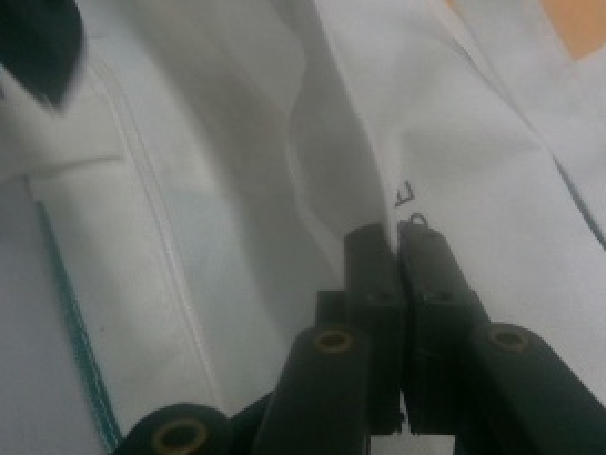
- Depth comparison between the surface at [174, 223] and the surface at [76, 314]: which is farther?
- The surface at [174, 223] is farther.
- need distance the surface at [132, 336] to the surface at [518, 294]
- Just about 107 millimetres.
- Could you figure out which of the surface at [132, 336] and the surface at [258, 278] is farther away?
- The surface at [258, 278], it's more distant.
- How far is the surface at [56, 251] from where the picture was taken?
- 133 millimetres from the camera.
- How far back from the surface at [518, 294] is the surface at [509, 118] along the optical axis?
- About 21 millimetres.
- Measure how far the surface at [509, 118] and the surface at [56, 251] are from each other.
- roughly 142 millimetres
